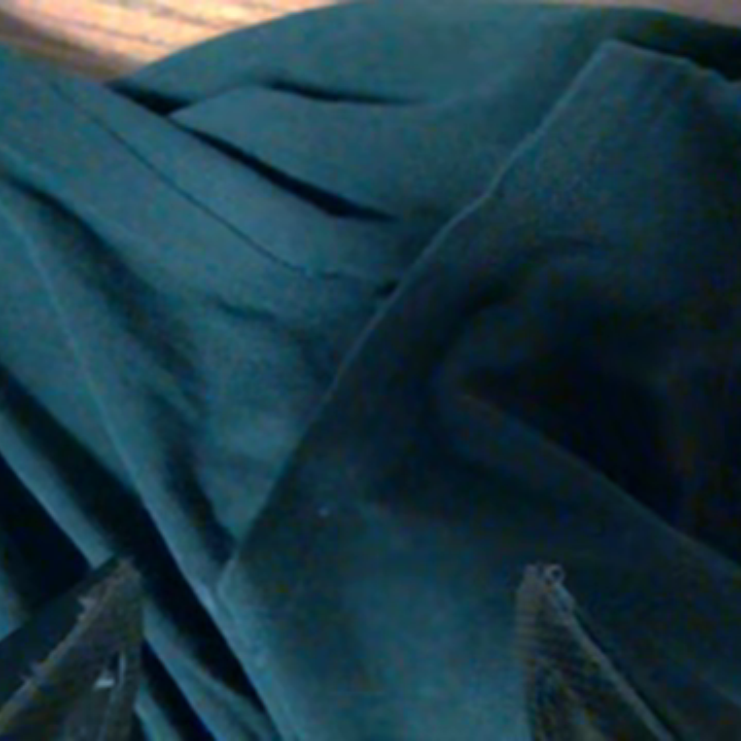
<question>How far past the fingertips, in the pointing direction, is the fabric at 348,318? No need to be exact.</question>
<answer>7 centimeters</answer>
